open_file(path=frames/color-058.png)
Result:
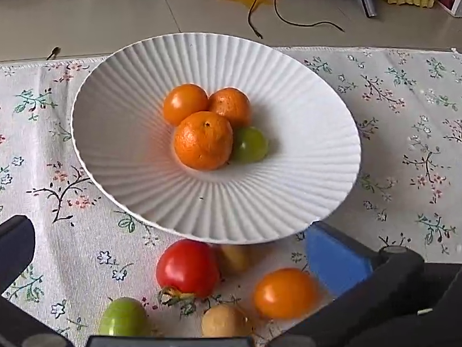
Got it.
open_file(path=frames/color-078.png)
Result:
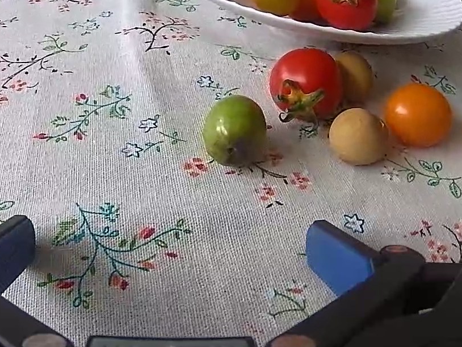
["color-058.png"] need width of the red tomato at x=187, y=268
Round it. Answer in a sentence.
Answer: The red tomato at x=187, y=268 measures 0.04 metres across.
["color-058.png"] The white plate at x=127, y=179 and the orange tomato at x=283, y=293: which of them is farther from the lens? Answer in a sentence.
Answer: Depth comparison of the white plate at x=127, y=179 and the orange tomato at x=283, y=293: the farther is the white plate.
